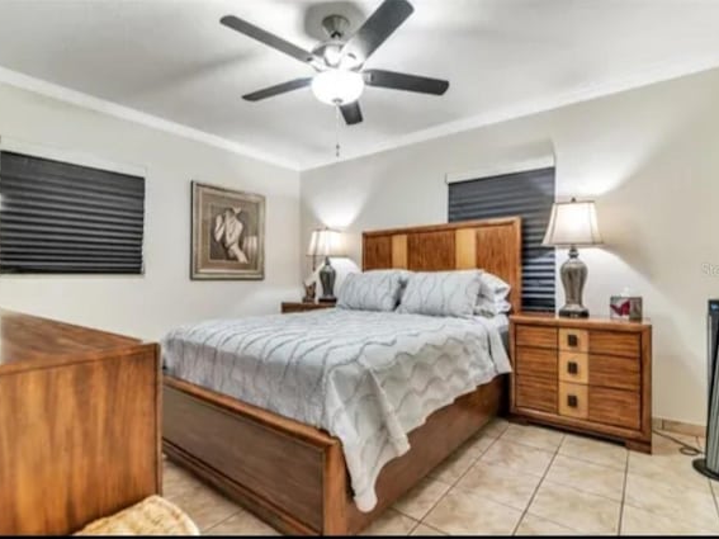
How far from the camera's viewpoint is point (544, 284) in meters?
3.20

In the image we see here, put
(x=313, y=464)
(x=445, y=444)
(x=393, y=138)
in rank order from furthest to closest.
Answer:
(x=393, y=138)
(x=445, y=444)
(x=313, y=464)

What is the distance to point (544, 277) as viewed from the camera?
320cm

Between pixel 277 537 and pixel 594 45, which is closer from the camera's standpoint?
pixel 277 537

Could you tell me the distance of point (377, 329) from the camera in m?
2.26

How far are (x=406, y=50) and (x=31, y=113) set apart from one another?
269 cm

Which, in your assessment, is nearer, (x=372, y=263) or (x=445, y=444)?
(x=445, y=444)

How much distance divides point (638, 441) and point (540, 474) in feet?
2.42

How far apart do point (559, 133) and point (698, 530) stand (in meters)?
2.61

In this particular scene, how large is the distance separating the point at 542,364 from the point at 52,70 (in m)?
3.87

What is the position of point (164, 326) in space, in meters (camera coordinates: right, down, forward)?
(-1.75, 0.51, 3.64)

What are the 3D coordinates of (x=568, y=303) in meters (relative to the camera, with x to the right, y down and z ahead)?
(1.45, 0.24, 2.78)

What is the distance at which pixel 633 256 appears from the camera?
2776mm

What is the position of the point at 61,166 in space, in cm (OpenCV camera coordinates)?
(-224, -77, 308)

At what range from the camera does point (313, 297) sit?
14.9 feet

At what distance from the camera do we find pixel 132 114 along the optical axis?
11.3 feet

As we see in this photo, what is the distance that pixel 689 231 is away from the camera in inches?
102

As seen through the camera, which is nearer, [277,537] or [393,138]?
[277,537]

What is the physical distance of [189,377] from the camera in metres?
2.16

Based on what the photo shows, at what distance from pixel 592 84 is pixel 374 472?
3020mm

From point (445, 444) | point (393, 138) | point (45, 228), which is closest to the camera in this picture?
point (445, 444)

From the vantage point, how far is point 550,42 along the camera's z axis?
2.41m

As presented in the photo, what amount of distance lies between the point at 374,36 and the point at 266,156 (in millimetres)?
2965
